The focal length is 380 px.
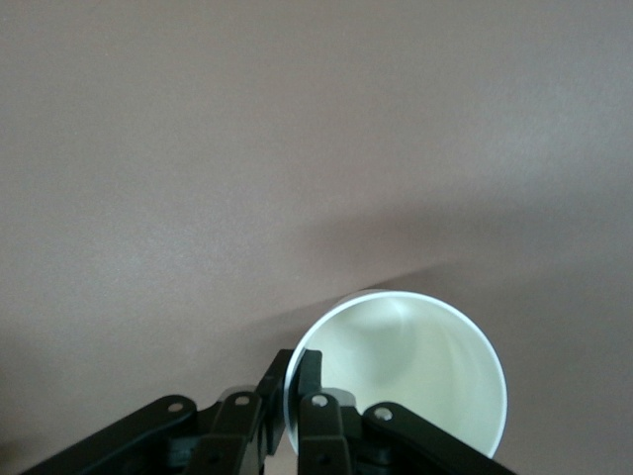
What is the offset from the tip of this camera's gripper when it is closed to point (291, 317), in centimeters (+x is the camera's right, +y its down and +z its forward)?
(-0.6, -2.0, 5.1)

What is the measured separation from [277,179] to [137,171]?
81 mm

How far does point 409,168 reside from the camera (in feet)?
0.695

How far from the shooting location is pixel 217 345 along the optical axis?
217 mm

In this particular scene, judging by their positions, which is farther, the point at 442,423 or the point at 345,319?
the point at 345,319

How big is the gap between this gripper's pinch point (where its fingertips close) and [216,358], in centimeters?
7.2

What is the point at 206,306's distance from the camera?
21.7cm

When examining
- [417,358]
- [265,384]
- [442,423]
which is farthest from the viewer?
[417,358]

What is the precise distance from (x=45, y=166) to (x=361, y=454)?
0.229 meters

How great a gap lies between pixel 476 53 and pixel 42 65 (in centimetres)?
24.7

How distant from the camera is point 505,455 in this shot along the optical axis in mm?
211

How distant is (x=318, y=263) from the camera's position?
214 millimetres

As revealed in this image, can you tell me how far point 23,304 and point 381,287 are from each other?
20.8 centimetres

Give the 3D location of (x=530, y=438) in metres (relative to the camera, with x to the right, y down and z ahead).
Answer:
(0.117, 0.109, 0.210)

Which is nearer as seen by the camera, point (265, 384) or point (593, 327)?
point (265, 384)

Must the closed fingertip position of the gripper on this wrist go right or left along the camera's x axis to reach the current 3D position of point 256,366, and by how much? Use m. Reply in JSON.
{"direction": "left", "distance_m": 0.025}

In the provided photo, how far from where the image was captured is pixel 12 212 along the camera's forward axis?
222 millimetres

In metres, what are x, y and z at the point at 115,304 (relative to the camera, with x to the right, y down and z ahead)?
(-0.118, 0.036, 0.220)

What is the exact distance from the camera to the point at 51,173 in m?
0.221

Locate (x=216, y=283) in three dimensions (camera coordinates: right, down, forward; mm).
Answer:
(-59, 24, 217)

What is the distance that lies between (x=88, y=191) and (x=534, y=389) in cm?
27.5

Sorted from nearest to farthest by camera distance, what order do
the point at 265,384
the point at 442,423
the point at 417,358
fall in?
the point at 265,384
the point at 442,423
the point at 417,358

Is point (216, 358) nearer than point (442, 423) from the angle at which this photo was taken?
No

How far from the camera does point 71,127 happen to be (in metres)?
0.220

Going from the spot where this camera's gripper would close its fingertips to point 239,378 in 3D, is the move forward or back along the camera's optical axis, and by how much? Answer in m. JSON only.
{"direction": "forward", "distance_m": 0.053}

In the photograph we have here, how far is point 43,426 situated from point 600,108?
363 millimetres

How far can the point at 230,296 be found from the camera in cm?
21.7
